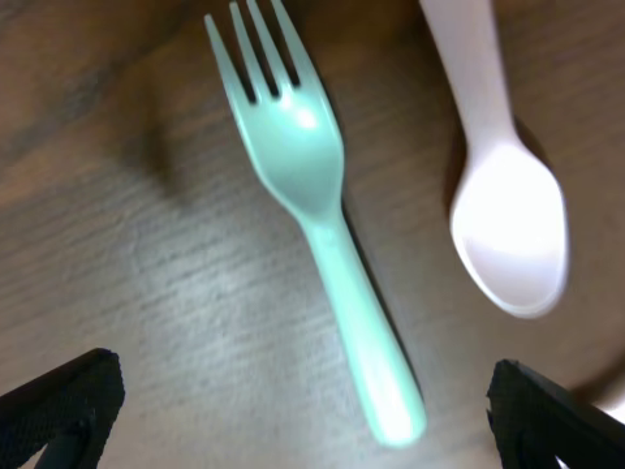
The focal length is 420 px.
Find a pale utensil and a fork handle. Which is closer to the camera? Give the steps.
Pale utensil: at (287, 124), depth ≈ 11.7 cm
Fork handle: at (386, 383), depth ≈ 14.9 cm
Depths: 11.7 < 14.9
Closer to the camera: pale utensil
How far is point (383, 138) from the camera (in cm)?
12.1
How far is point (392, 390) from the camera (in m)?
0.150
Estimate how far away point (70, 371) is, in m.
0.077
